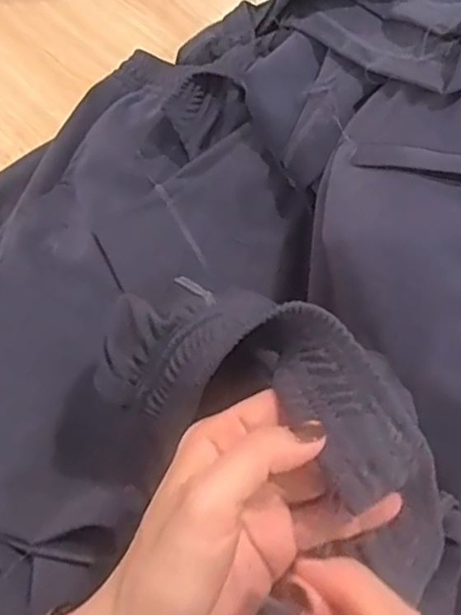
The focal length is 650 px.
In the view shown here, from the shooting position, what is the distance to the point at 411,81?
383 mm

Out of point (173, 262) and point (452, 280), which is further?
point (173, 262)

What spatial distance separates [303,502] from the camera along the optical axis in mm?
324

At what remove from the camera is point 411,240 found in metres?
0.368

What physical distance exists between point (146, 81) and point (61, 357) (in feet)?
0.802

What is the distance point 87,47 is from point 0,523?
42.4cm

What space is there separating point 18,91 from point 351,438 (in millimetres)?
487

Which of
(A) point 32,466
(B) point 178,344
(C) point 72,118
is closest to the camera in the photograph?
(B) point 178,344

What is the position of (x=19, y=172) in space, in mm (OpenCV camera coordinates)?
(-179, -117, 558)

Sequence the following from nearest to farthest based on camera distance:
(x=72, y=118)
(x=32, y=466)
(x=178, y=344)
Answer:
(x=178, y=344) < (x=32, y=466) < (x=72, y=118)

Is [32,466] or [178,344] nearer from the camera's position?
[178,344]

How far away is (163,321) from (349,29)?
245 mm

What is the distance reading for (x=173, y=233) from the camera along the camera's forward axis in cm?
49.8

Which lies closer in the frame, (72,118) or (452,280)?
(452,280)

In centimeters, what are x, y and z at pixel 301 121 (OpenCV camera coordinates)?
(5.0, -13.1, 43.9)

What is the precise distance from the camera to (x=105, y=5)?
64.6 cm

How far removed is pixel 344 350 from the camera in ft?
0.973

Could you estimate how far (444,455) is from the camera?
36.8 cm

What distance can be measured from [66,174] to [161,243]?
4.57 inches

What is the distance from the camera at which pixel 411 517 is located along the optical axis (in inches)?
13.01

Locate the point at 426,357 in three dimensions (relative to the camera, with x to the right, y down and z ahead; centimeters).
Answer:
(10.9, 2.6, 36.9)

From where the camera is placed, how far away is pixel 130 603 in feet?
0.898

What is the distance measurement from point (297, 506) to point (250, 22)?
419 mm
